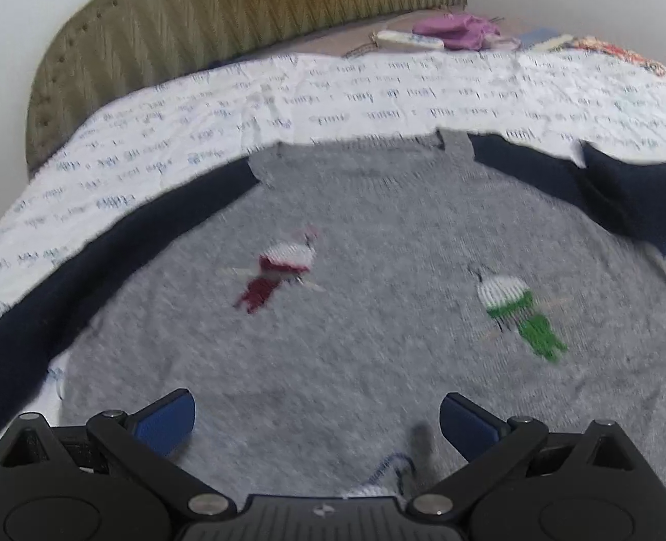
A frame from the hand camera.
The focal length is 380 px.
Q: Does the purple cloth at column 450, row 26 appear deeper in the image than the small grey sweater at column 378, row 288? Write 1 for yes and 0 for no.
A: 1
Q: What depth would a depth sensor at the camera report for the olive padded headboard at column 234, row 16? Round it.
A: 35 in
Q: camera to the white bedsheet at column 378, row 93 distance pls
Round it.
A: 19 in
Q: From the camera, how far is point column 381, row 345? Round it.
A: 8 in
